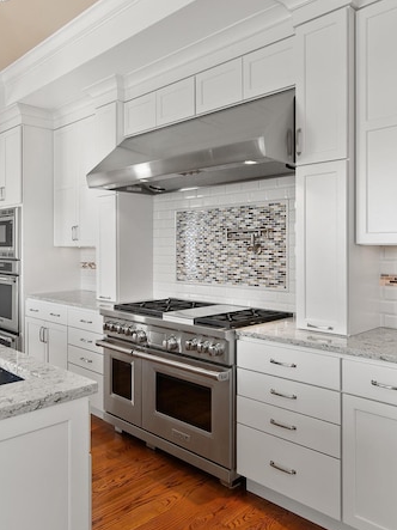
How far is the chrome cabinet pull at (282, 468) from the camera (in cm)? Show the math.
Edge pixels: (269, 463), (296, 474)
Actual size ≈ 14.8 cm
Size in pixels = sqrt((296 - 269)^2 + (474 - 463)^2) = 29 px
Focal length ≈ 460 px
Distance = focal length * actual size / size in pixels = 460 * 14.8 / 29 = 234.8 cm
